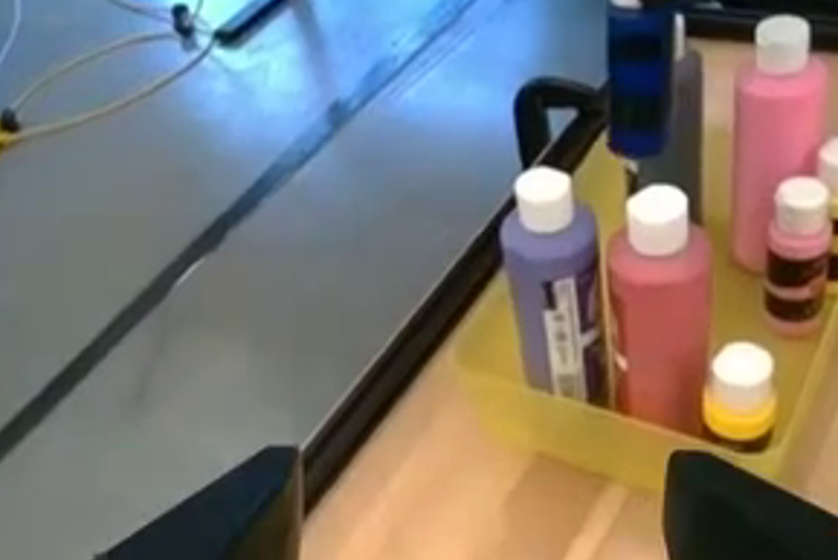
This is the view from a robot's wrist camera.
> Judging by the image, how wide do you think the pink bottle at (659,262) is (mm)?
44 mm
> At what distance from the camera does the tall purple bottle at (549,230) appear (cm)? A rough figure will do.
46 cm
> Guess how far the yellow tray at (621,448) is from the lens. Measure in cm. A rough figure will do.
49 cm
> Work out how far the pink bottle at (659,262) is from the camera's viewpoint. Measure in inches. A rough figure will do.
17 in
